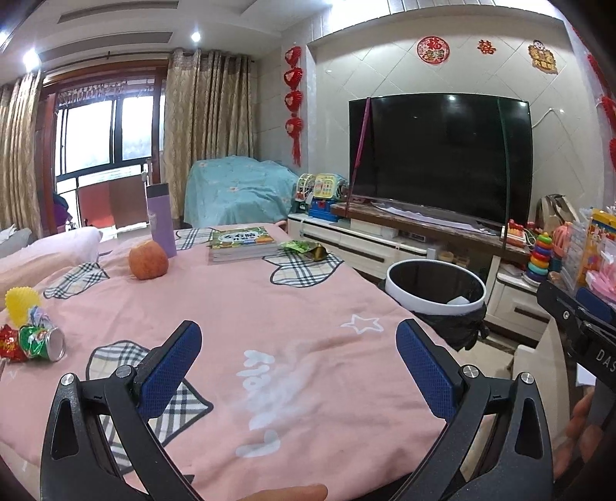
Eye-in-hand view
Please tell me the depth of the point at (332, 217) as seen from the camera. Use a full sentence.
In this image, the depth of the point at (332, 217) is roughly 168 centimeters.
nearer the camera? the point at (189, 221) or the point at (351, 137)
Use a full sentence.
Of the point at (189, 221) and the point at (351, 137), the lower depth value goes to the point at (351, 137).
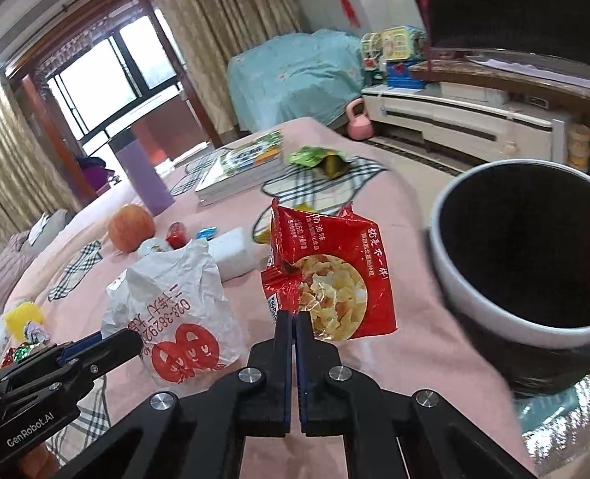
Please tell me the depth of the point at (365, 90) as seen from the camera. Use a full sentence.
In this image, the depth of the point at (365, 90) is roughly 149 centimeters.
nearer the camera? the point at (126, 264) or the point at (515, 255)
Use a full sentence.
Of the point at (126, 264) and the point at (515, 255), the lower depth value goes to the point at (515, 255).
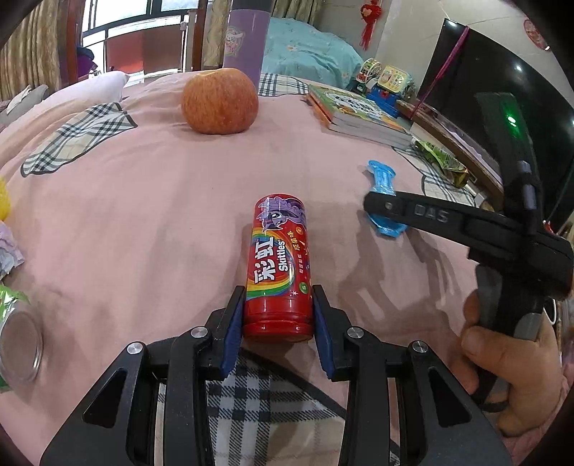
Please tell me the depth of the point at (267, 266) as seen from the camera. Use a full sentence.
In this image, the depth of the point at (267, 266) is roughly 11 centimeters.
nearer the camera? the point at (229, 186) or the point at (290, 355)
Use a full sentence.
Of the point at (229, 186) and the point at (290, 355), the lower depth value goes to the point at (290, 355).
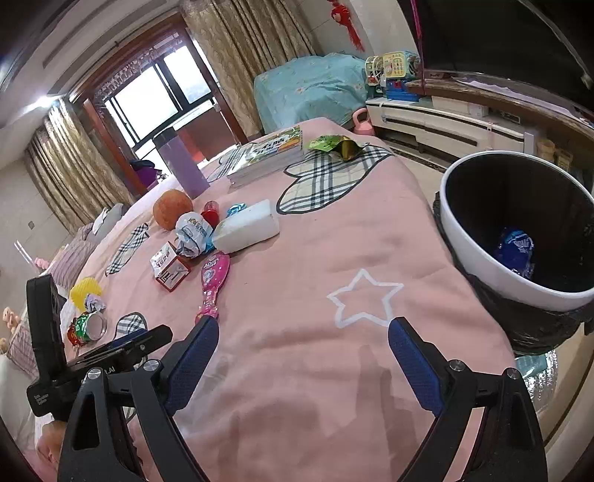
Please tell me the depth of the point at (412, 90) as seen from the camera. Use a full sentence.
In this image, the depth of the point at (412, 90) is roughly 90 centimeters.
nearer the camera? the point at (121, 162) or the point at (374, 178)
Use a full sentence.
Of the point at (121, 162) and the point at (374, 178), the lower depth value goes to the point at (374, 178).
